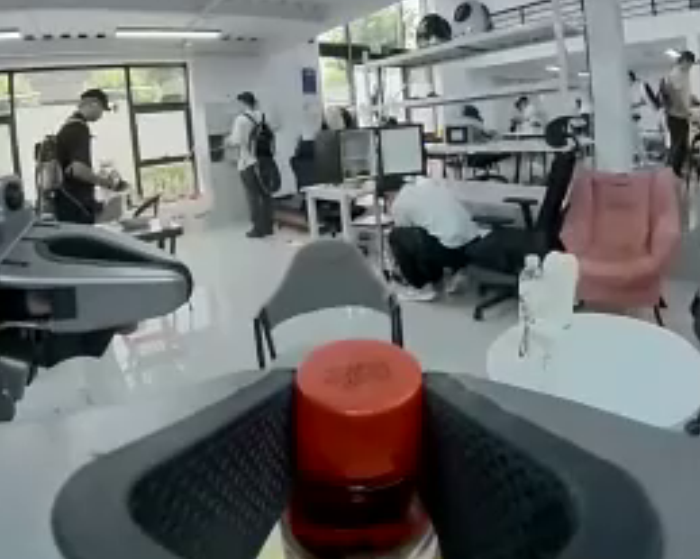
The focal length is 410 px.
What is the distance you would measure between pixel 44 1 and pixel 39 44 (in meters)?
1.91

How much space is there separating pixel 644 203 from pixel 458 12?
6.974 ft

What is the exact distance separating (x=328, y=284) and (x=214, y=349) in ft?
4.50

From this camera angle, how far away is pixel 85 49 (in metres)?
4.45

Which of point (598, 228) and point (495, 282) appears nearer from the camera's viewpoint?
point (598, 228)

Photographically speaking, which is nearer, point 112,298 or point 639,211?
point 112,298

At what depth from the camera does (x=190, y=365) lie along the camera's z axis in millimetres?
2494

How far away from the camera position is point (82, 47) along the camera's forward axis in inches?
174.06

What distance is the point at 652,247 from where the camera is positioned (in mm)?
1917

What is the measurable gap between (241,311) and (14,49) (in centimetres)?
492.0

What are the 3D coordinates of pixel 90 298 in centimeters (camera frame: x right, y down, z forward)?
(-13.4, 1.5, 19.8)

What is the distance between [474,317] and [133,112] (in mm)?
5141

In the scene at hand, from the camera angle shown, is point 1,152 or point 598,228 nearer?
point 598,228

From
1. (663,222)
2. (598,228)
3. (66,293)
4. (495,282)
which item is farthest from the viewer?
(495,282)

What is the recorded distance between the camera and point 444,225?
2565mm

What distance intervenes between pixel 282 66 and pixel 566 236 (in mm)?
4654

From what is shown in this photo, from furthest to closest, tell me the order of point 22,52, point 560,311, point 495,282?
point 22,52 → point 495,282 → point 560,311

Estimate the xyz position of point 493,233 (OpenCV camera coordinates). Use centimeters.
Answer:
(87.9, -26.1, 243.2)

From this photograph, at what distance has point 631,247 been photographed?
2.11 metres

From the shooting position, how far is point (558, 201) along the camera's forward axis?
2.11 metres

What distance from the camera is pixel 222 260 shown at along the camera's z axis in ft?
14.20

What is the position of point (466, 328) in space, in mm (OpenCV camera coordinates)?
(690, 305, 2451)

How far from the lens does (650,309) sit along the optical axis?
2.15 metres
